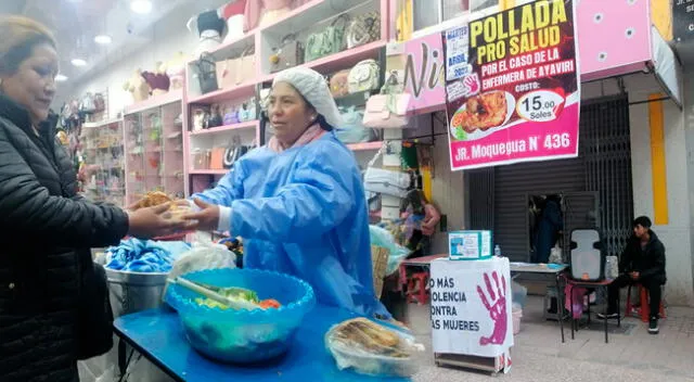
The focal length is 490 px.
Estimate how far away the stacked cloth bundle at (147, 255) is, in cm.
182.7
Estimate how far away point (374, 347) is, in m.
1.102
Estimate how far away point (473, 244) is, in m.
3.576
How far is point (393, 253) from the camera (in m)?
2.750
